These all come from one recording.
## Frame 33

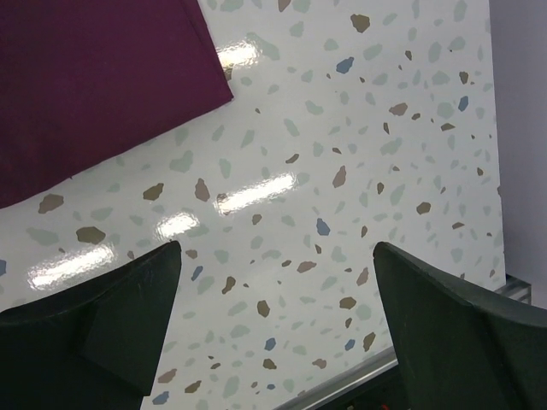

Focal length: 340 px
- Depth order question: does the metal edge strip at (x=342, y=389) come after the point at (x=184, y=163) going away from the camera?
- yes
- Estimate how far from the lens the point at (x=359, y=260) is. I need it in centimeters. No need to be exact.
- around 37 cm
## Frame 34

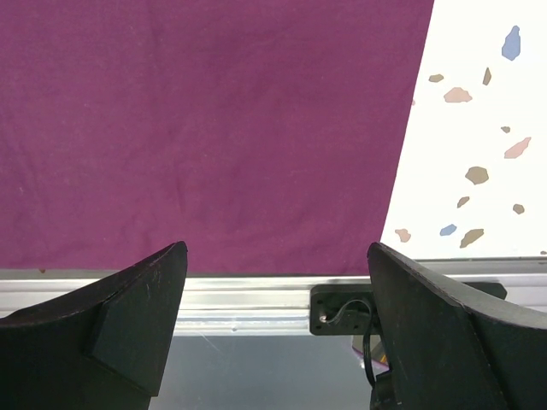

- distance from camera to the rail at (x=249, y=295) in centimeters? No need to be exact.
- around 35 cm
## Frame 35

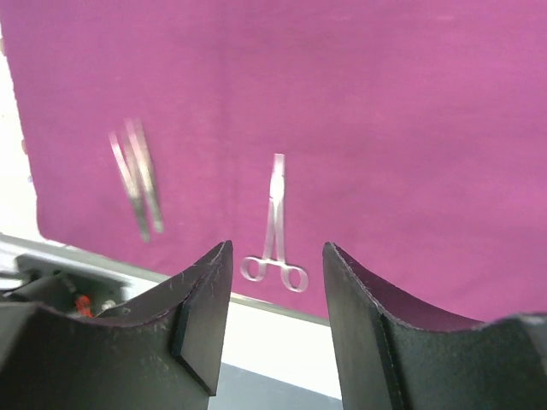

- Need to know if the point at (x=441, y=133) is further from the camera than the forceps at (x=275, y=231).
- no
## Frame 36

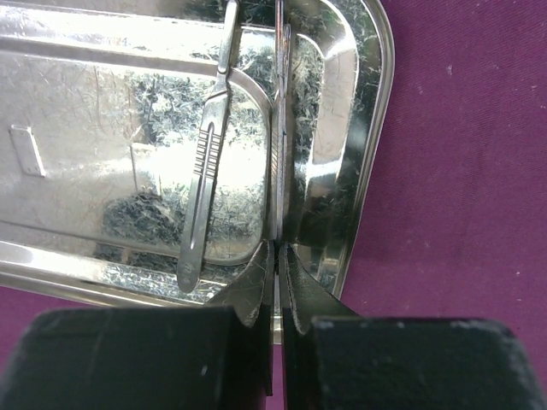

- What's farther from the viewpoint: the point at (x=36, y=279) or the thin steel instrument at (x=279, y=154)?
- the point at (x=36, y=279)
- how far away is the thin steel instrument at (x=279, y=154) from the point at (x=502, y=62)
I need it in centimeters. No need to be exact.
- around 8 cm
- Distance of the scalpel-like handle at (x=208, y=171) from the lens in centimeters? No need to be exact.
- around 14 cm
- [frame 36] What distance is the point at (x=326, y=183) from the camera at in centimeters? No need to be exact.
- around 13 cm
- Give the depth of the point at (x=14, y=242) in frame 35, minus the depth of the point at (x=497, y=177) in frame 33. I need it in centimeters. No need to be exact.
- 11 cm
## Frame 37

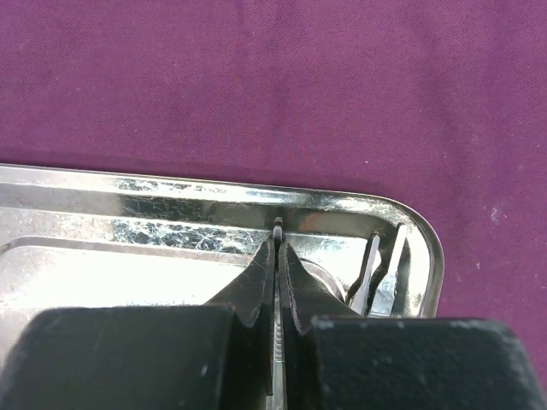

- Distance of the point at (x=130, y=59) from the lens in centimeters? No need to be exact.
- around 13 cm
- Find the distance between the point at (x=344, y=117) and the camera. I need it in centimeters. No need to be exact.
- around 14 cm
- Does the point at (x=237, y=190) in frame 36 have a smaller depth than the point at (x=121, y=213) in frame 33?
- yes
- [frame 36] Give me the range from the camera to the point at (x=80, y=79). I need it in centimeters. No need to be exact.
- around 13 cm
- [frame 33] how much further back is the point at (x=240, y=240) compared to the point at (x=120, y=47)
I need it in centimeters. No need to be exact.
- around 7 cm
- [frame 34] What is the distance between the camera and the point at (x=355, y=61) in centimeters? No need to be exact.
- around 23 cm
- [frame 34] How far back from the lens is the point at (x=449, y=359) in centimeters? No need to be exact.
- around 8 cm
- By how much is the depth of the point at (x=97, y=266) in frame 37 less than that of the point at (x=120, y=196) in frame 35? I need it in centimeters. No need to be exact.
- 24 cm
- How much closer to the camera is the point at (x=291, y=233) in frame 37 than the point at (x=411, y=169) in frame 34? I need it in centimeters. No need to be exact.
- 13 cm
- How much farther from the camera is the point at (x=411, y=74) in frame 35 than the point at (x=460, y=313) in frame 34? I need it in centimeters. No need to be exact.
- 18 cm
